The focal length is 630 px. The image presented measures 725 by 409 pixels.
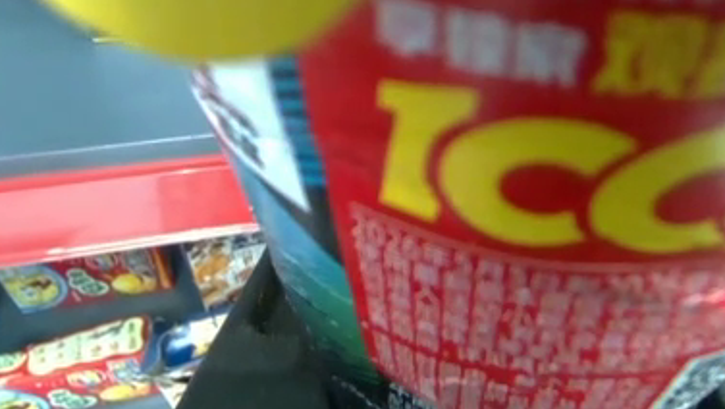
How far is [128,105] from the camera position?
0.969ft

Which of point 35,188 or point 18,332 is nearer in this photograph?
point 35,188

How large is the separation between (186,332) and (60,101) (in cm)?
25.4

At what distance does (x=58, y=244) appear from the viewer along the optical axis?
0.282m

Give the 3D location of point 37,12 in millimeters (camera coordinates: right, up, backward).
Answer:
(-162, 98, -334)

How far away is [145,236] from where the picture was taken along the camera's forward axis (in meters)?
0.291

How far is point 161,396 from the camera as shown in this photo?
2.047 ft

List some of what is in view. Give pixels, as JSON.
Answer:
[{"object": "red can", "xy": [631, 170]}]

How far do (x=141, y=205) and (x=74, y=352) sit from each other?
0.328 metres

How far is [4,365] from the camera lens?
0.547 metres

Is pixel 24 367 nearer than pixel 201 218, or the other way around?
pixel 201 218

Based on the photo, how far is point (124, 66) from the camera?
31.2 centimetres

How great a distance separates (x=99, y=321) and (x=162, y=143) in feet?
1.421

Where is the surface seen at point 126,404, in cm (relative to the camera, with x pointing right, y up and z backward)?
(-21.4, -18.3, -61.7)

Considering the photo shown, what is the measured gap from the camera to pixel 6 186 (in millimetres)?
269

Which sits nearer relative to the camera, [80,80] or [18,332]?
[80,80]

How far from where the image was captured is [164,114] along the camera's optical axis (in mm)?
293
